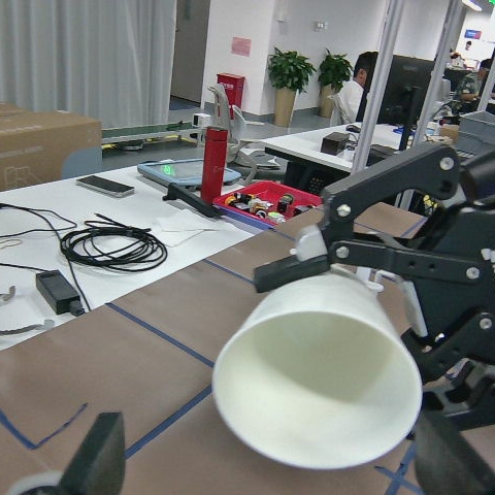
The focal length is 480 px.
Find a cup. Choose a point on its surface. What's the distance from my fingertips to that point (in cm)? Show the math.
Where the fingertips would meet: at (274, 420), depth: about 16.0 cm
Cup: at (316, 378), depth: about 22.5 cm
Forward = object depth - fingertip depth = 22.5 - 16.0 = 6.5 cm
Right of the fingertips: about 2.4 cm
Down from the fingertips: about 0.3 cm
Distance = sqrt(forward^2 + right^2 + down^2) = sqrt(6.5^2 + 2.4^2 + 0.3^2) = 6.9 cm
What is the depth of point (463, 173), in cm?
24.2
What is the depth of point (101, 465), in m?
0.120
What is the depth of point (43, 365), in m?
0.613
